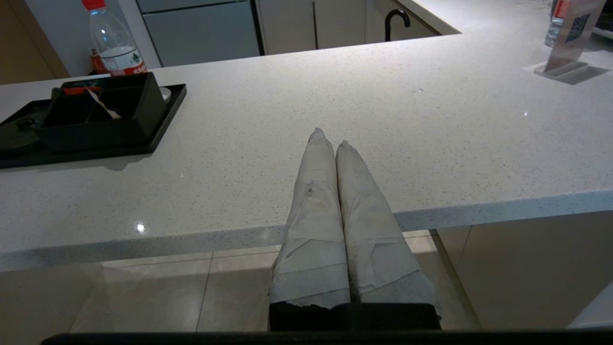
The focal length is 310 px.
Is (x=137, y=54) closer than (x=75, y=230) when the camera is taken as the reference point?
No

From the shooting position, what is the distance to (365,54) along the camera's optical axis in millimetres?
763

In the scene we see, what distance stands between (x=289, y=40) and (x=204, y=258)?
138.6 cm

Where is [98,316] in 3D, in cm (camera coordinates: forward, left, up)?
(122.3, 83.5, -56.1)

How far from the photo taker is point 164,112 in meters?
0.582

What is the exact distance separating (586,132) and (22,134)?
37.46 inches

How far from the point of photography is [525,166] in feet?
1.378

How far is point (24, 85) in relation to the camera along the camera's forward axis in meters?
0.813

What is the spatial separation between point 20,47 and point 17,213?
2.723 metres

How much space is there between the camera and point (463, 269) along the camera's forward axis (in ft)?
3.639

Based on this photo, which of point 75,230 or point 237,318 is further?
point 237,318

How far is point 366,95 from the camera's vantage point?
1.978 feet

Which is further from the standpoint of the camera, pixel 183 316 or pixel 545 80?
pixel 183 316

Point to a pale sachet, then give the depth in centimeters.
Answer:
(116, 116), 48.7 centimeters

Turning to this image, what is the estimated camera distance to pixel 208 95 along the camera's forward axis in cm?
66.9

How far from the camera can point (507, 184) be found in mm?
399

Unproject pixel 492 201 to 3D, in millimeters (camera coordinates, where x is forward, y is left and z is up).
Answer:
(383, -225, -33)

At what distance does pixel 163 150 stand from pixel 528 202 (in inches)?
21.33
